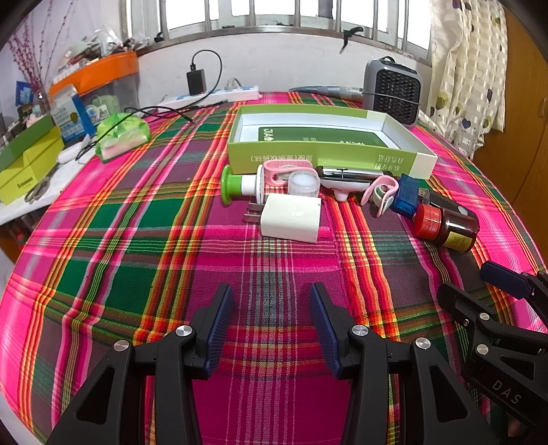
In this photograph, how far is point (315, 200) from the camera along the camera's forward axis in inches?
6.05

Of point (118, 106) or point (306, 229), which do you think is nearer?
point (306, 229)

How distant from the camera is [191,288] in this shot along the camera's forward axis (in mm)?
125

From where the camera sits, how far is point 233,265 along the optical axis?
13.8 cm

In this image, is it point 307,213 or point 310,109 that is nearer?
point 307,213

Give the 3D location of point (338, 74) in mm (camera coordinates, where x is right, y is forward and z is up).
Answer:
(217, 588, 503)

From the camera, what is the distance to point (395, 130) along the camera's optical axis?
27.7cm

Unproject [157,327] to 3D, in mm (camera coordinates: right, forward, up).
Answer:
(-69, 105, -62)

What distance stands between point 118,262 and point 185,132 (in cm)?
25.2

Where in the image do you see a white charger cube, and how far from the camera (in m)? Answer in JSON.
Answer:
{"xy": [292, 219], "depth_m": 0.142}

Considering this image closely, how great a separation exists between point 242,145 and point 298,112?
0.525 ft

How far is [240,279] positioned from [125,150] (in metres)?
0.302

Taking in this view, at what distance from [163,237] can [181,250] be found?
2.3 cm

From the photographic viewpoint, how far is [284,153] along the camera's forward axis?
0.197 m

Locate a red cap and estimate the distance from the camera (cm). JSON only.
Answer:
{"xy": [428, 221], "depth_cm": 13.8}

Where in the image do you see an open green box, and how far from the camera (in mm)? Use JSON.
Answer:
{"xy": [328, 159], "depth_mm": 203}

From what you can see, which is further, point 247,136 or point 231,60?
point 231,60

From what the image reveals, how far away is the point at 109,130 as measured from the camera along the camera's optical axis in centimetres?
25.6

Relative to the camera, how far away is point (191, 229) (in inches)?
6.36

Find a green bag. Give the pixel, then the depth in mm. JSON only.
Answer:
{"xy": [121, 136], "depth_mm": 255}

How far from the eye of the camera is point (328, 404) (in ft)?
0.252

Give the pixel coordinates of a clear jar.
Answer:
(304, 183)
